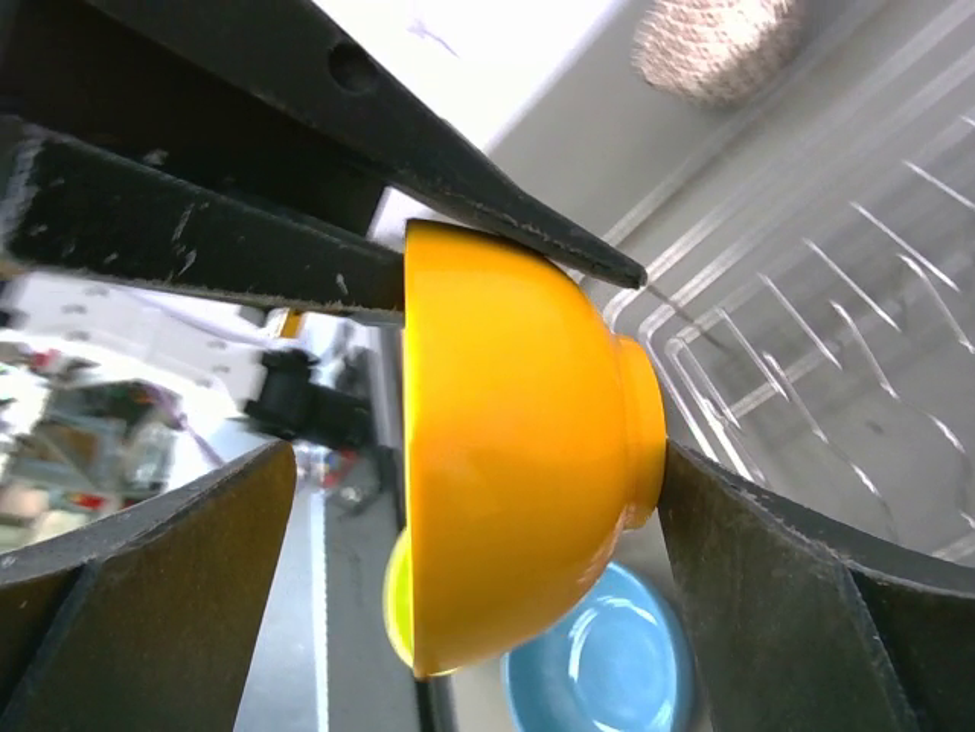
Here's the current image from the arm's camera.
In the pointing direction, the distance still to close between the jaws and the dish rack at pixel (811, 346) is 6 inches.
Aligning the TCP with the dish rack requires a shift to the right.
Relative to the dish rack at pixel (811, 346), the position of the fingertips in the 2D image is lower.
